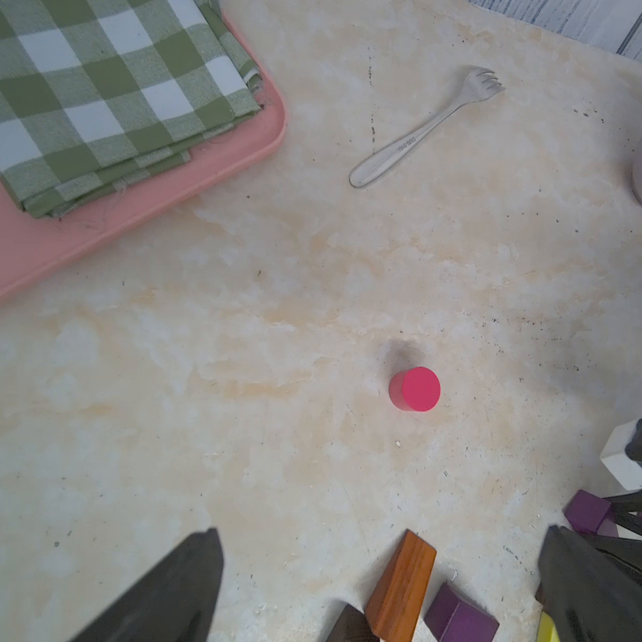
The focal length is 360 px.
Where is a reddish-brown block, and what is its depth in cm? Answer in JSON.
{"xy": [396, 600], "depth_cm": 24.3}
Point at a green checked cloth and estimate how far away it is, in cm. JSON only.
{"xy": [86, 88], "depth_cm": 23.6}
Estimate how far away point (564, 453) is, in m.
0.31
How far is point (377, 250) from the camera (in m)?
0.29
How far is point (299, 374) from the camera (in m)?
0.26
